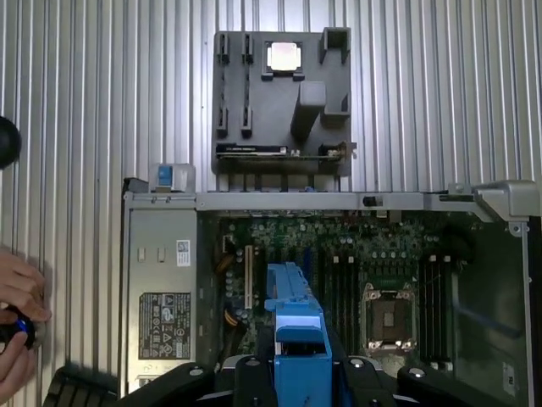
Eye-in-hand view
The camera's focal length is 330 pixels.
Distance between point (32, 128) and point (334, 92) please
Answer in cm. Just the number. 45.8
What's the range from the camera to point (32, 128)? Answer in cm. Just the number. 49.7
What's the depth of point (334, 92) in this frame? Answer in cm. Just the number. 49.5
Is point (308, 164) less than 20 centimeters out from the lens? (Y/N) N
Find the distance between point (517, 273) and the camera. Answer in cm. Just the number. 34.3
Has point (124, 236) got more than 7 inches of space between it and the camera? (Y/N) Y
